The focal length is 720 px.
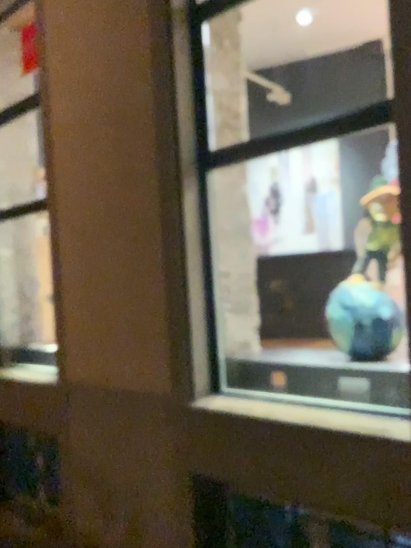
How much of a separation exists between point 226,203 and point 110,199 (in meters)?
0.75

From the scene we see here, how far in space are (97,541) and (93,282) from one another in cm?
175

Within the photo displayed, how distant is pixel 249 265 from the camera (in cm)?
471

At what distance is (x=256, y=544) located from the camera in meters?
4.19

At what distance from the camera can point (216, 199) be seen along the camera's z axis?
438 cm

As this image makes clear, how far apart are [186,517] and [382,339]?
60.6 inches

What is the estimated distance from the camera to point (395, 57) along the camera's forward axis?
2.86 metres

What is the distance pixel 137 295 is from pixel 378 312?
1.53m

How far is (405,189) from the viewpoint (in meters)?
2.86

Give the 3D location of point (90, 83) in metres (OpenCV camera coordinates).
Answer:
(-0.76, -1.25, 4.75)

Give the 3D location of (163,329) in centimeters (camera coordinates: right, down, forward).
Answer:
(-25, 32, 421)

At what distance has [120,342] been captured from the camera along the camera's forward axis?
459 centimetres

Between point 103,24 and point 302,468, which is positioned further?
point 103,24

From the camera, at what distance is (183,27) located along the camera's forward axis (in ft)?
13.5

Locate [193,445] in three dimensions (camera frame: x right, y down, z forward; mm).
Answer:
(-68, 961, 4043)

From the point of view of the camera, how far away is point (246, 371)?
4.19 meters

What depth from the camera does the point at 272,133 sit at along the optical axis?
3805 millimetres

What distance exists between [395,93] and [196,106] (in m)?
1.53

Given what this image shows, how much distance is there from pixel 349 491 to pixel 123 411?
185 centimetres
